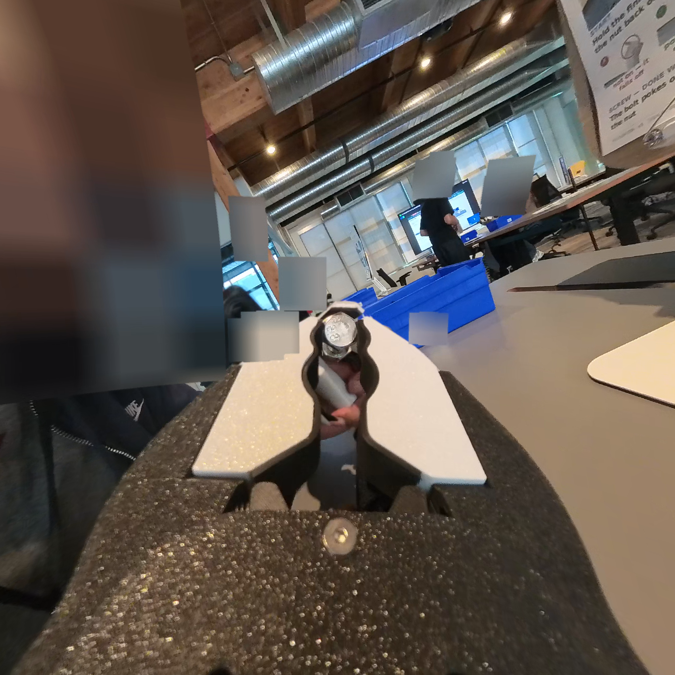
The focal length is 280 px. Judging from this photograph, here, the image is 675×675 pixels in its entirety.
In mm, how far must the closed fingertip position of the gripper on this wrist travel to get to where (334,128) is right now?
5542

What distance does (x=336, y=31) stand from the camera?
2172 mm

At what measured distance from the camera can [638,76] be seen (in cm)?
22.4

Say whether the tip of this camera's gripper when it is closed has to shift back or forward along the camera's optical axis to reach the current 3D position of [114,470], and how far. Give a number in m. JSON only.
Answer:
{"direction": "forward", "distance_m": 0.116}

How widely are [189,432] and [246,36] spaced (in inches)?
156.11

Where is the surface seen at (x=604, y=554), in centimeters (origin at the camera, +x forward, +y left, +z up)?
(13.1, -12.4, -10.0)

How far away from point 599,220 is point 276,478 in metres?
6.57

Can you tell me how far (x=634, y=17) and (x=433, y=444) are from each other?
1.194 feet

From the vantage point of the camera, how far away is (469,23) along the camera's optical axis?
11.749ft

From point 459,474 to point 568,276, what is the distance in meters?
0.61

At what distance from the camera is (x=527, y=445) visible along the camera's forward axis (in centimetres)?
21.0

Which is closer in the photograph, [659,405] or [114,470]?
[659,405]

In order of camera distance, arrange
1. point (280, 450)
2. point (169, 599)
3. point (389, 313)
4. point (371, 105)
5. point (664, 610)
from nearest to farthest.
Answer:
point (169, 599) < point (280, 450) < point (664, 610) < point (389, 313) < point (371, 105)

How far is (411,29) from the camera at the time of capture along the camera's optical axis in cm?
237.5

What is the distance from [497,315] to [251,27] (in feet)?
12.10

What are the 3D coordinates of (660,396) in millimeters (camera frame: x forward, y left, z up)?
(188, -215, -39)

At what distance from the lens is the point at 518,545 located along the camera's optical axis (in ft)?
0.17

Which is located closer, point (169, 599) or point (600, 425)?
point (169, 599)

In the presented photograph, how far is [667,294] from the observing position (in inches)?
11.98

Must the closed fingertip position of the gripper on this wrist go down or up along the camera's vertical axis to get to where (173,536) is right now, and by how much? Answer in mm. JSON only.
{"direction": "down", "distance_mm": 45}

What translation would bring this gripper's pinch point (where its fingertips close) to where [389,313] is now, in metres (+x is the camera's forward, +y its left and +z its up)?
(0.379, -0.095, 0.036)

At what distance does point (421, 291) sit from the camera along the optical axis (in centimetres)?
52.0

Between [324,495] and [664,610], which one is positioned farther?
[324,495]

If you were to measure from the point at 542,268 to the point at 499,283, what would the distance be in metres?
0.09

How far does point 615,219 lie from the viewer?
6.333 ft

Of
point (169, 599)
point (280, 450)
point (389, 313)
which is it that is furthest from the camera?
point (389, 313)

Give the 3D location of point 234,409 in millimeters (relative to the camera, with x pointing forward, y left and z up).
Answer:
(78, 28, -20)
